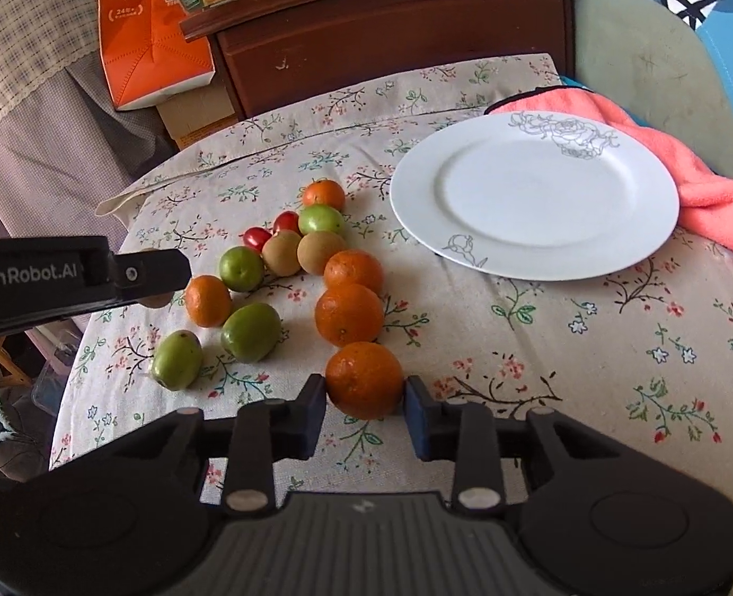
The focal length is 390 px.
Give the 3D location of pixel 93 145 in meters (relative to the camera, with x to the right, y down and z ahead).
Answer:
(-0.400, -0.222, 0.445)

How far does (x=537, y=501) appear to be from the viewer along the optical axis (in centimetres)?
5.4

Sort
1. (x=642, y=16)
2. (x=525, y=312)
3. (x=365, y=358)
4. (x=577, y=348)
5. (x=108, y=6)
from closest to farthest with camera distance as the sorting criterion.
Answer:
(x=365, y=358) < (x=577, y=348) < (x=525, y=312) < (x=642, y=16) < (x=108, y=6)

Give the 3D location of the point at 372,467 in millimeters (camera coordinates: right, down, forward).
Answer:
(3, 72, 157)

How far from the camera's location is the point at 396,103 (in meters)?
0.400

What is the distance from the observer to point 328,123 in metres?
0.403

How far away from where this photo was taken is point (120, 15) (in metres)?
0.387

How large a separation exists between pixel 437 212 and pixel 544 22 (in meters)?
0.372

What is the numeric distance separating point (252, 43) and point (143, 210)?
0.227 m

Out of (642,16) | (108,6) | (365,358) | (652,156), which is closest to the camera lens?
(365,358)

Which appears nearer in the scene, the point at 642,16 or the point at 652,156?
the point at 652,156

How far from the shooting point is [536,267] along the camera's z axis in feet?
0.631

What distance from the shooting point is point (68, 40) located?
356 millimetres

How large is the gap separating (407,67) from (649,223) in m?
0.342

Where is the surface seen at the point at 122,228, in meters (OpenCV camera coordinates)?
(-0.392, -0.110, 0.541)

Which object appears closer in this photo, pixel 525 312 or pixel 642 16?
pixel 525 312

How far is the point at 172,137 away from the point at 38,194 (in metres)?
0.242

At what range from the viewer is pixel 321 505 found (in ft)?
0.185

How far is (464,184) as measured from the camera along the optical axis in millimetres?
269

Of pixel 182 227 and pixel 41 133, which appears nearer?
pixel 182 227

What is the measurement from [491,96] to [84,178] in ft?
1.895

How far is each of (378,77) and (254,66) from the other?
0.146 metres

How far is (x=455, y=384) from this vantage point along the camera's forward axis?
0.174 meters
